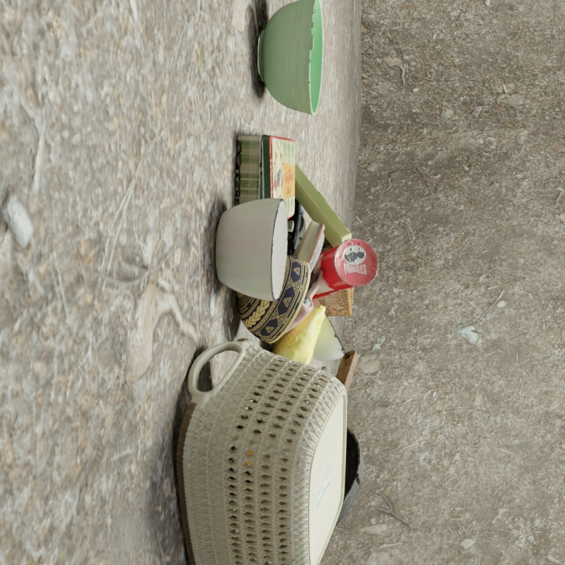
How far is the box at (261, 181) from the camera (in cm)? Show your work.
Opposite edges: (289, 138), (289, 218)
Actual size ≈ 10.5 cm
Size in pixels = 218 − 138 = 80 px
Focal length ≈ 720 px
Distance from the camera = focal length × actual size / size in pixels = 720 × 10.5 / 80 = 94.5 cm
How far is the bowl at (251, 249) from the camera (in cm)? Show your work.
Opposite edges: (257, 199), (257, 299)
Actual size ≈ 11.2 cm
Size in pixels = 299 − 199 = 100 px
Distance from the camera = focal length × actual size / size in pixels = 720 × 11.2 / 100 = 80.6 cm
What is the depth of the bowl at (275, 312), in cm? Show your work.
Opposite edges: (240, 320), (310, 268)
Actual size ≈ 10.8 cm
Size in pixels = √((310 − 240)² + (320 − 268)²) = 87 px
Distance from the camera = focal length × actual size / size in pixels = 720 × 10.8 / 87 = 89.4 cm
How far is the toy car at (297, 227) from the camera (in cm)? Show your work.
Opposite edges: (295, 200), (293, 254)
Actual size ≈ 9.8 cm
Size in pixels = √((295 − 293)² + (254 − 200)²) = 54 px
Distance from the camera = focal length × actual size / size in pixels = 720 × 9.8 / 54 = 130.7 cm
